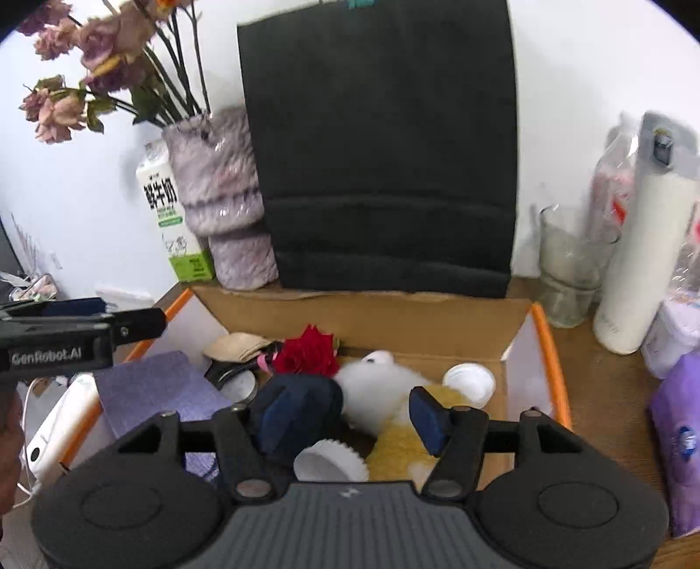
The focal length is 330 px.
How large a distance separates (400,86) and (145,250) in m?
0.693

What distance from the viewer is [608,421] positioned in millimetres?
198

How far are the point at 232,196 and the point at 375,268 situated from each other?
18.0cm

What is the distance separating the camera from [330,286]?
14.13 inches

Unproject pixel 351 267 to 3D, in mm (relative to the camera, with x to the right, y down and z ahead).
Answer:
(-1, -49, 335)

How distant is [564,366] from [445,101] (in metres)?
0.250

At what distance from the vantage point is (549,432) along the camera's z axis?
75 mm

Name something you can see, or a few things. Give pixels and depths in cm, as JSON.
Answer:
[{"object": "white lid", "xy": [468, 379], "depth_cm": 24.1}, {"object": "black paper bag", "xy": [381, 145], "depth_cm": 24.6}, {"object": "orange-rimmed cardboard box", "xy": [549, 350], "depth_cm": 18.3}, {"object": "purple cloth", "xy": [153, 390], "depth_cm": 23.2}, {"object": "yellow plush", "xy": [394, 442], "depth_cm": 17.4}, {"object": "white cap", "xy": [330, 464], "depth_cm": 15.4}]

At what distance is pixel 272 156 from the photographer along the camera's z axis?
28.5 cm

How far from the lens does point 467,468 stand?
0.205 feet

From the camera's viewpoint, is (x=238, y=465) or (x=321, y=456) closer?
(x=238, y=465)

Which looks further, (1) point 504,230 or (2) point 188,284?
(2) point 188,284

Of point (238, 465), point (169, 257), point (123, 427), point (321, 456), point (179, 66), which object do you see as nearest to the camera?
point (238, 465)

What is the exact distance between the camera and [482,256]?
269 mm

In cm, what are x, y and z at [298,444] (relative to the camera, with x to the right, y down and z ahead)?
(-3.2, 7.6, 17.9)

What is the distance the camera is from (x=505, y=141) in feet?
0.653

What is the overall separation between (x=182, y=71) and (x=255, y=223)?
0.681 feet

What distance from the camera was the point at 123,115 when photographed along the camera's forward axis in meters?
0.422
